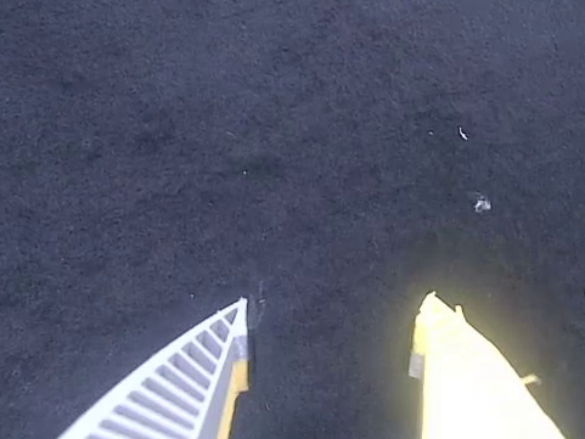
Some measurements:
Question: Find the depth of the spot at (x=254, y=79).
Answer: 9.9 in

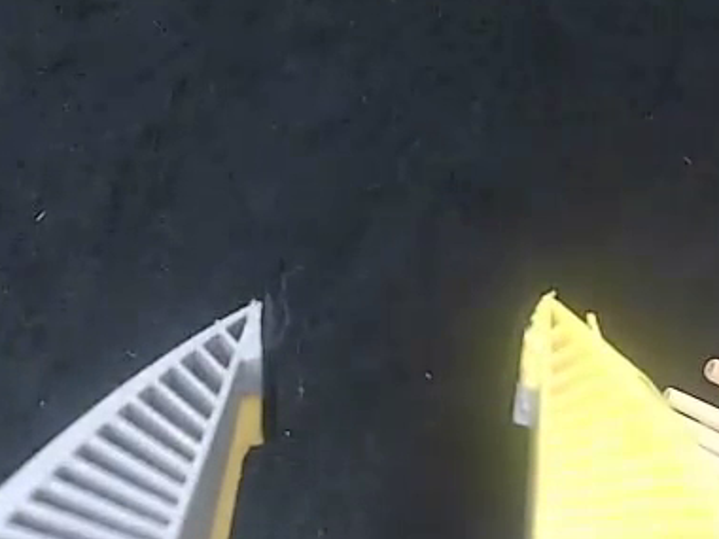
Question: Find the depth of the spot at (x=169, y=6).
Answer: 8.7 in

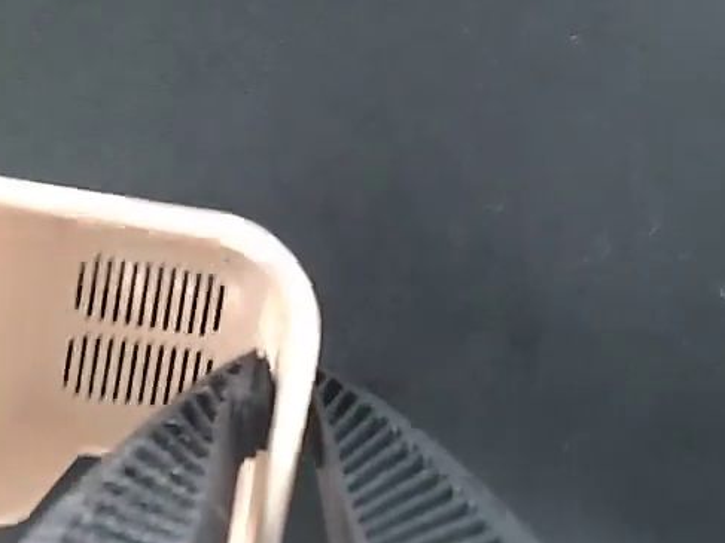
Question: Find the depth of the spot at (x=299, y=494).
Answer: 9.2 in

